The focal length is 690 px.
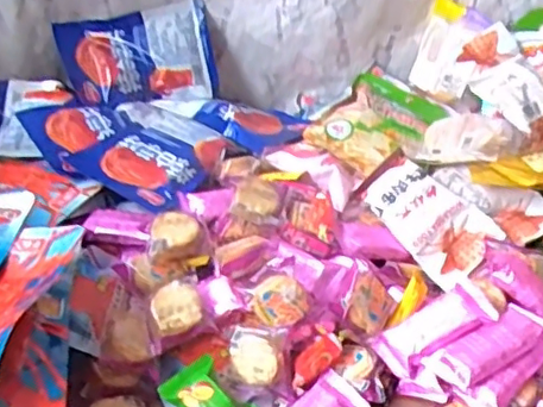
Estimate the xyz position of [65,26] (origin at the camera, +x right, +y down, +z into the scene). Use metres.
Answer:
(-0.233, -0.200, 0.781)

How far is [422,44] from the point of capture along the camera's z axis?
0.795 meters

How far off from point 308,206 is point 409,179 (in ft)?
0.323

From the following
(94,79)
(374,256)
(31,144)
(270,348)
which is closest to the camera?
(270,348)

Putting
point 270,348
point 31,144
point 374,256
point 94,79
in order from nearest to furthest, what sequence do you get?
point 270,348, point 374,256, point 31,144, point 94,79

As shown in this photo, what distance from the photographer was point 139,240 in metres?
0.613

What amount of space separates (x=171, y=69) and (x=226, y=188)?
8.37 inches

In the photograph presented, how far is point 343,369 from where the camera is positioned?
533 mm

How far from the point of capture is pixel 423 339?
0.529 metres

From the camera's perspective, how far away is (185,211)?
62.4 cm

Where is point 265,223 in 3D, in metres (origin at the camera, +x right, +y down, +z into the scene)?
(-0.005, 0.017, 0.599)

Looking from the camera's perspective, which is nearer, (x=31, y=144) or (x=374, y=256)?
(x=374, y=256)

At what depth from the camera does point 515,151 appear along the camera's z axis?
0.680 m

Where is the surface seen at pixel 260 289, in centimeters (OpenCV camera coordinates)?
(-0.8, 6.7, 53.8)

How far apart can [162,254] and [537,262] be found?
327mm

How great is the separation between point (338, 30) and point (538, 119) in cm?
24.3

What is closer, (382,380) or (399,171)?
(382,380)

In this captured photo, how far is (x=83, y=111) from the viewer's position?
0.715 metres

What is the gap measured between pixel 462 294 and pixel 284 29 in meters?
0.394

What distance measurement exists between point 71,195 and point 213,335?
19.3cm

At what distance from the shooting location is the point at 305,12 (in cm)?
77.8

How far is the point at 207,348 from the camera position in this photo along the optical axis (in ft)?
1.826

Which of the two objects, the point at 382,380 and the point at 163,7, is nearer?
the point at 382,380
